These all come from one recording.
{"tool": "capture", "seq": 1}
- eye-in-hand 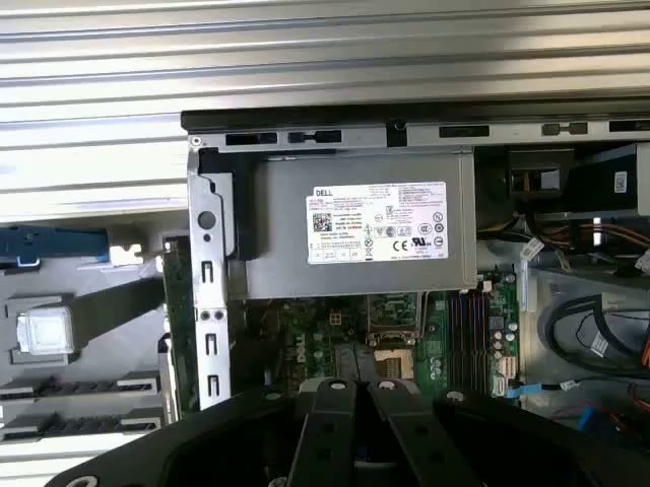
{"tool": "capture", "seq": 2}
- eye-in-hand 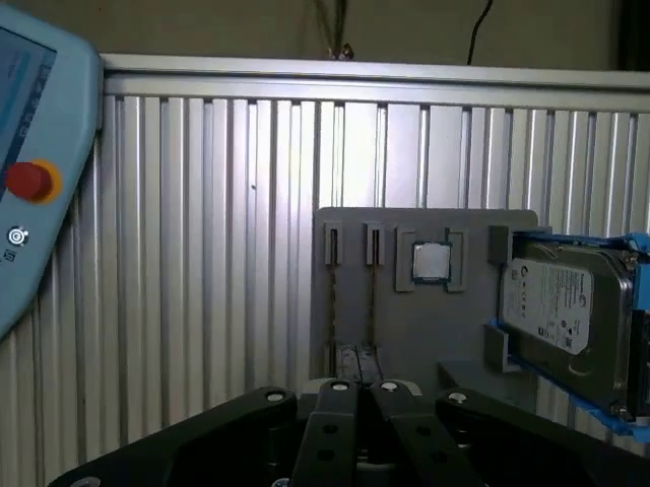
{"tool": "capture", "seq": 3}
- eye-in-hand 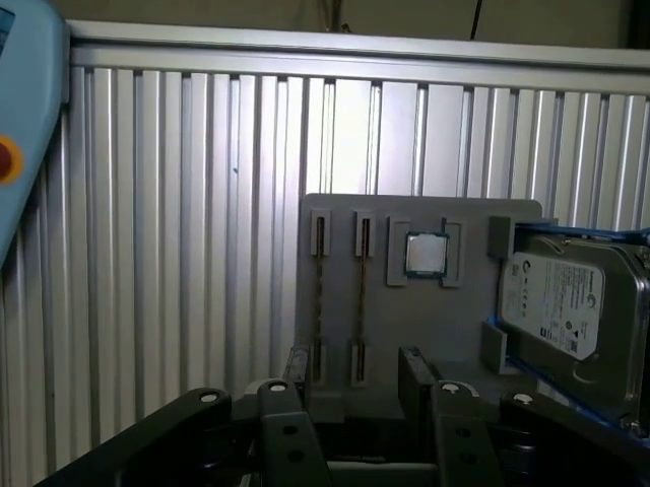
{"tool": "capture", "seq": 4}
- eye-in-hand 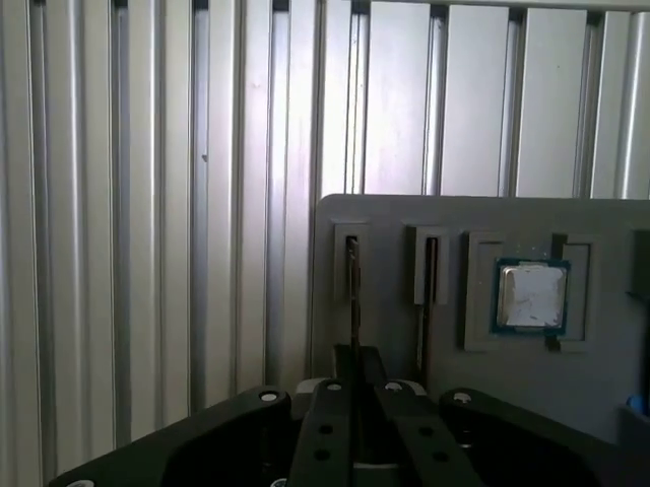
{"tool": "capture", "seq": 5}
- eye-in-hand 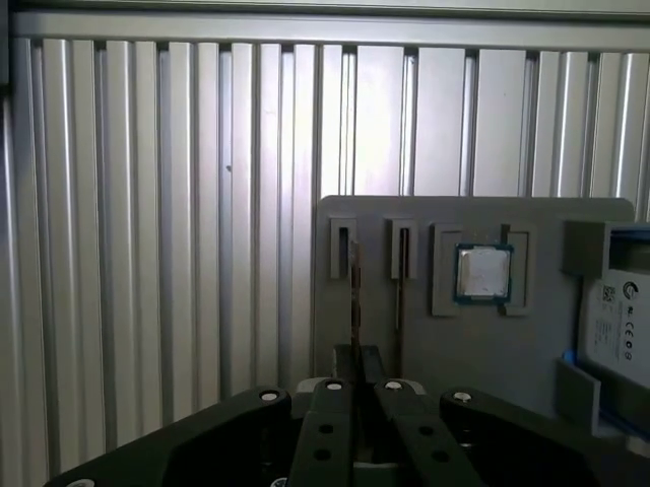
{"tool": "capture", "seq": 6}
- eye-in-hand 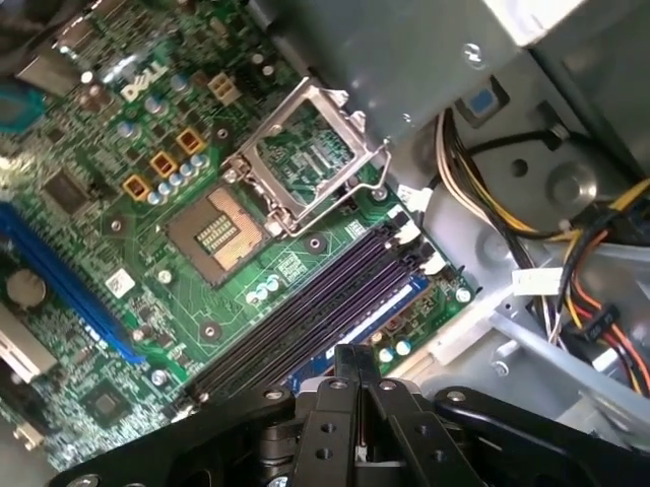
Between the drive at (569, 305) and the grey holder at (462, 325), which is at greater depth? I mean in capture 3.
grey holder
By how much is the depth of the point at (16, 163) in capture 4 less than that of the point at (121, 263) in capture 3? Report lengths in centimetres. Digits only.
14.3
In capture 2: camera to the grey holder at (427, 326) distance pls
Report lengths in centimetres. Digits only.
37.3
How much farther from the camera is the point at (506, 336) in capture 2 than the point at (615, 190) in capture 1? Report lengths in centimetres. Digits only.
10.1
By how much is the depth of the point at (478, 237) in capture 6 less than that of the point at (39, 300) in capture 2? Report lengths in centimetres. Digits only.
14.6
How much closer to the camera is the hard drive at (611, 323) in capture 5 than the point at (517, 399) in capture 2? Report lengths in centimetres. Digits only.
15.7
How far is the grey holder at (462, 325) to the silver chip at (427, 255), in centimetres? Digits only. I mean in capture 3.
7.3
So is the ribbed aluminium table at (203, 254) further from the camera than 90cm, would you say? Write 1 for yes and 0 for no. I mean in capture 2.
0
